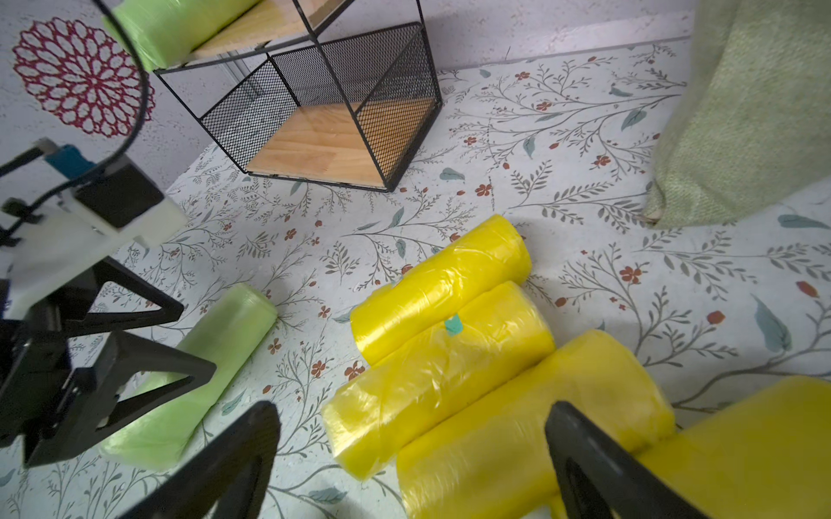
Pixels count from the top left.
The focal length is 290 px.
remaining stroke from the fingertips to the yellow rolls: 10.9 centimeters
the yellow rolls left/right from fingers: Right: 1.9 centimeters
